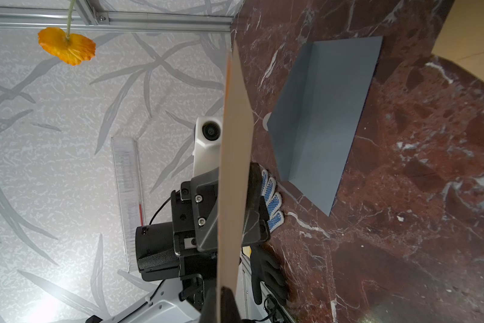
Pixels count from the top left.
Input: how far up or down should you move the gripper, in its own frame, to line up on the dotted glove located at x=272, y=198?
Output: 16.1 cm down
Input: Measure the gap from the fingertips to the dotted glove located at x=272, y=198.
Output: Approximately 40.3 cm
